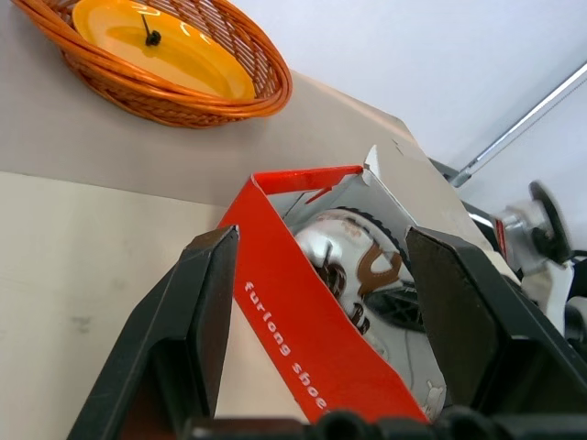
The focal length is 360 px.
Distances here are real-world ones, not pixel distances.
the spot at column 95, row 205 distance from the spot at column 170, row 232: 5.3 cm
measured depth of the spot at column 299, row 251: 20.7 cm
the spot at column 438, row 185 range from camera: 70.2 cm
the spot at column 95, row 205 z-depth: 24.9 cm
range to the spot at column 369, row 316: 29.0 cm
